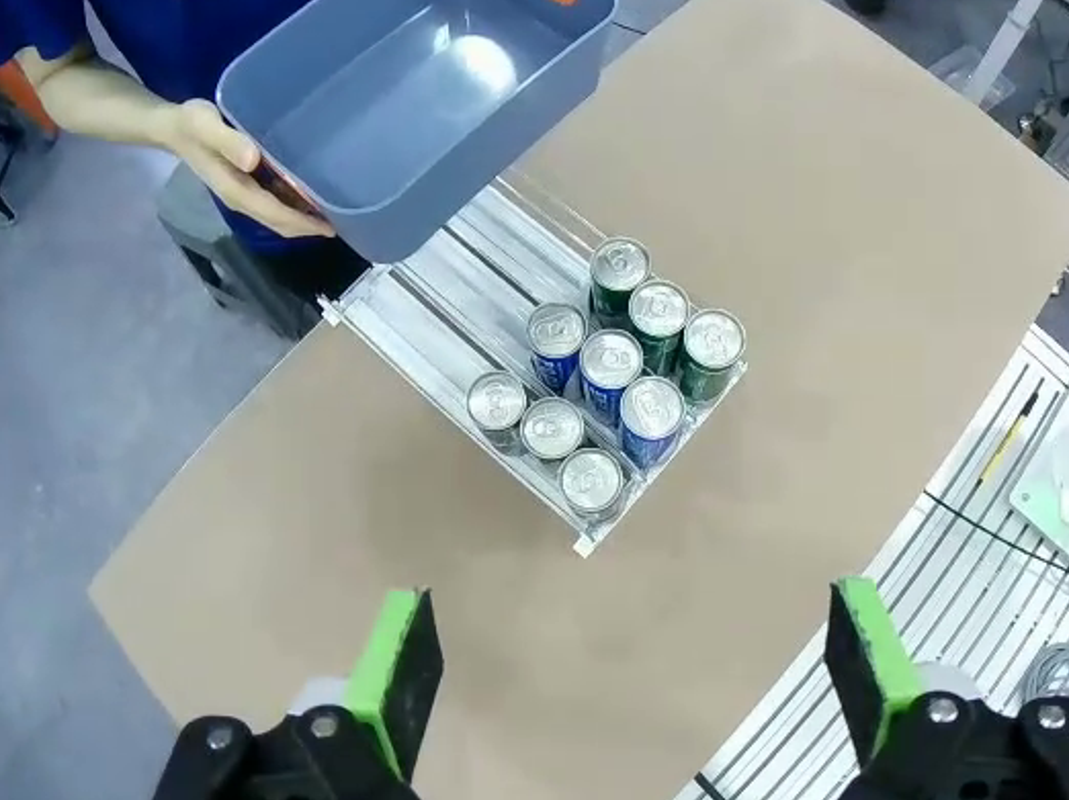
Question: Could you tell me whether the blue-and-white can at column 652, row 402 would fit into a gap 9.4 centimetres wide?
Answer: yes

